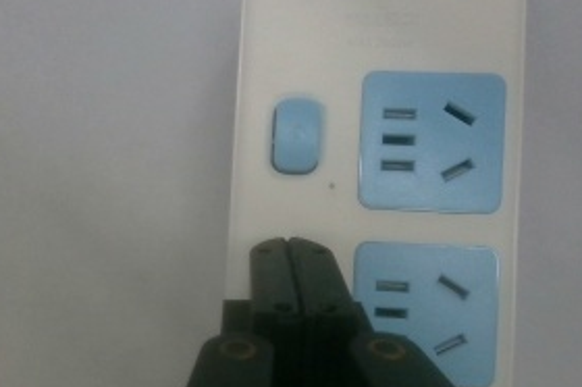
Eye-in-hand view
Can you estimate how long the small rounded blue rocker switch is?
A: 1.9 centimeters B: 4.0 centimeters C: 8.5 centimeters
A
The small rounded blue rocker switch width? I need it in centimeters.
1.2 centimeters
